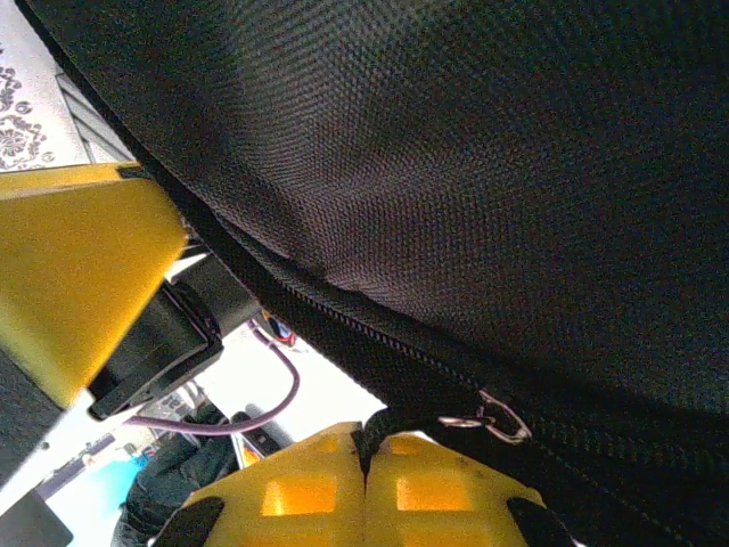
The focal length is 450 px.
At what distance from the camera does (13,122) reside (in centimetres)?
46.0

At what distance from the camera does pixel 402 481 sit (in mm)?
69

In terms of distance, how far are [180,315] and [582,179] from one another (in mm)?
292

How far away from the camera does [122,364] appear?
0.913ft

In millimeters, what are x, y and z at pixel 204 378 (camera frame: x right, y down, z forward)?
(-270, 169, 753)

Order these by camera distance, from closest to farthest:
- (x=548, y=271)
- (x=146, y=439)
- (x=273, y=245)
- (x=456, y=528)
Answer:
(x=456, y=528), (x=548, y=271), (x=273, y=245), (x=146, y=439)

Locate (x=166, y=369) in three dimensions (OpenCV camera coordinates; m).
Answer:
(-0.129, 0.059, 0.290)

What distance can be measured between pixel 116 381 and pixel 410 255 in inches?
10.16

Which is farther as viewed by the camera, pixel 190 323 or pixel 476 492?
pixel 190 323

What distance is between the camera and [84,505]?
113.52 inches

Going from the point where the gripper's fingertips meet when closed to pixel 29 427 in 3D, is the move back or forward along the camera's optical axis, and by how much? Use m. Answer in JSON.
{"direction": "back", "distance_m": 0.022}

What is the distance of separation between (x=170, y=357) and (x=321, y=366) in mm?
157

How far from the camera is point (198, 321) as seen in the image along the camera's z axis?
322mm

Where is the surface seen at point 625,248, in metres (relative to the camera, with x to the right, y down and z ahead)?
(0.043, -0.005, 0.072)

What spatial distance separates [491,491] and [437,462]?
0.036 feet

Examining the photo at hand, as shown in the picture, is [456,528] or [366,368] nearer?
[456,528]

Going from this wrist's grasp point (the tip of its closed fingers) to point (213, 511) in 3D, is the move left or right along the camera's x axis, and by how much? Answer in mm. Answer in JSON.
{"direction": "left", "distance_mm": 21}

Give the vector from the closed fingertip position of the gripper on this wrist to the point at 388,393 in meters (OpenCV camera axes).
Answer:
(0.005, -0.011, 0.003)

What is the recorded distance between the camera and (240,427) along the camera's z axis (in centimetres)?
33.4

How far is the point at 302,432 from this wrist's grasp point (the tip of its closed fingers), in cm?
51.9

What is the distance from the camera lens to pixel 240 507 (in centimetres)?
6.1

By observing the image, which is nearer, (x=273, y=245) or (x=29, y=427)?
(x=29, y=427)

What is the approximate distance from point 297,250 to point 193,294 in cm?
25.3

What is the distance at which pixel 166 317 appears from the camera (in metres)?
0.299

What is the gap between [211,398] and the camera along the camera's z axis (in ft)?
2.823

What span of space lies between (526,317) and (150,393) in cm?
28.1

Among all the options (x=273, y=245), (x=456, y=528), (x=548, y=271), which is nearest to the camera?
(x=456, y=528)
